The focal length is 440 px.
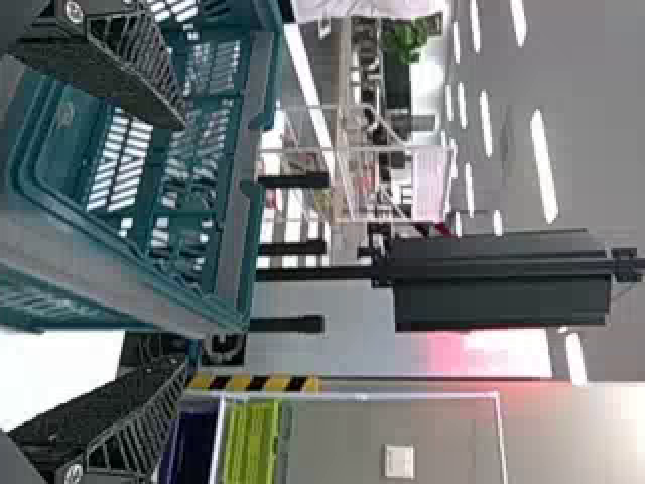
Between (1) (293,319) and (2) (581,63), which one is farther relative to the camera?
(2) (581,63)

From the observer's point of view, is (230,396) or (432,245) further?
(230,396)

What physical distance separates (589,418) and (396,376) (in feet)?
2.779

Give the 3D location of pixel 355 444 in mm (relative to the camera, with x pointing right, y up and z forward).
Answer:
(150, -892, 1919)

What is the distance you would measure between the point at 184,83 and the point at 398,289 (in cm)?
100.3

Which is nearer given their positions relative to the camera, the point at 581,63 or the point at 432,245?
the point at 432,245

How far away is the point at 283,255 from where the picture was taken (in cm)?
183.1

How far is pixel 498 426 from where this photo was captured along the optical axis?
1.738 m

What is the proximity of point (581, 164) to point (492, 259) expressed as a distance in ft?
8.868

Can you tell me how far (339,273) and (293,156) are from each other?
927 mm

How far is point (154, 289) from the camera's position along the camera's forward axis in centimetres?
32.6

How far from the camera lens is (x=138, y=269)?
0.986ft

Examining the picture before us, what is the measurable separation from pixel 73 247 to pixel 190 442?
182.3 cm

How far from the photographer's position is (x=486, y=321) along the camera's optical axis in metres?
1.426

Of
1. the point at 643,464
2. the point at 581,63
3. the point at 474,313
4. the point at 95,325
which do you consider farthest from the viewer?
the point at 581,63

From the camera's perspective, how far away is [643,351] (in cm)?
245.1

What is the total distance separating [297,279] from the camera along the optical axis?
1513 millimetres

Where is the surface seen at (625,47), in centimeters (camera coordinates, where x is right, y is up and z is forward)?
(209.2, 134.5, 281.3)

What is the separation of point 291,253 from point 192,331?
54.05 inches

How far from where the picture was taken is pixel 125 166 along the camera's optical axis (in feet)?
1.871

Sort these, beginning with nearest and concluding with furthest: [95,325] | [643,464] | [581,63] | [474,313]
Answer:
[95,325], [474,313], [643,464], [581,63]

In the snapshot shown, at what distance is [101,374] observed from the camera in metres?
0.632

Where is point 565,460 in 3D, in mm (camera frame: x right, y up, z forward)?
(1014, -915, 1734)
